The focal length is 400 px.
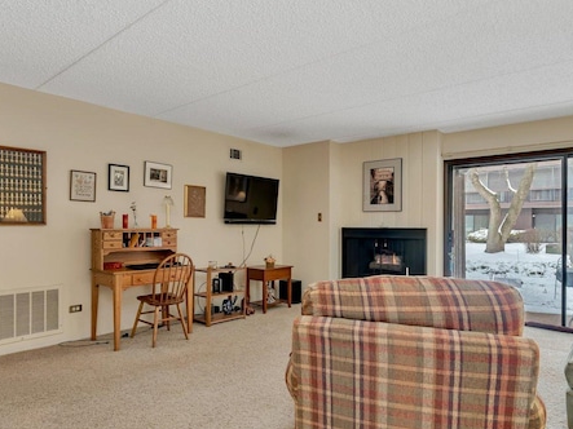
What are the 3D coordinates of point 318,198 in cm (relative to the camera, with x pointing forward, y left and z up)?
(592, -46, 23)

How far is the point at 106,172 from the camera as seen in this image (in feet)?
13.6

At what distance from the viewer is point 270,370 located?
321 cm

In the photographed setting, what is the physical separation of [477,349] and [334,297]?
465 mm

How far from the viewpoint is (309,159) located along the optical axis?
19.9 ft

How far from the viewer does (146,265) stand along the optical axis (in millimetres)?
4180

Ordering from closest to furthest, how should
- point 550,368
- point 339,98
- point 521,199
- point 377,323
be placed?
point 377,323 < point 550,368 < point 339,98 < point 521,199

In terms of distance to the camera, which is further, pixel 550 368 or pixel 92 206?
pixel 92 206

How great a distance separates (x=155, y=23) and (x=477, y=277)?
15.2 feet

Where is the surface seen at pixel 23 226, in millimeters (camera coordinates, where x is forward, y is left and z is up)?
(3527, 2401, -113)

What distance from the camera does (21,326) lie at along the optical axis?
3.48 m

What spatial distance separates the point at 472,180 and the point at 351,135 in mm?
1666

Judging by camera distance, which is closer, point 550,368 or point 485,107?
point 550,368

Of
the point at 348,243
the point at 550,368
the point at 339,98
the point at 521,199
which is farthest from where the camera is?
the point at 348,243

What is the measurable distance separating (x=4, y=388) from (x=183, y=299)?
172 centimetres

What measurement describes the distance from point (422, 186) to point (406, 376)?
4401mm

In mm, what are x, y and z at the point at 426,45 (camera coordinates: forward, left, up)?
(2862, -946, 1151)

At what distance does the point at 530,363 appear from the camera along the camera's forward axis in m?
1.23

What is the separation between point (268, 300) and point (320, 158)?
219cm

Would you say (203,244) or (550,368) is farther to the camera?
(203,244)

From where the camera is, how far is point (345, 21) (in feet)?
8.20

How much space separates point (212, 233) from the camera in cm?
527

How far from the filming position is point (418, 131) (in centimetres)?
539
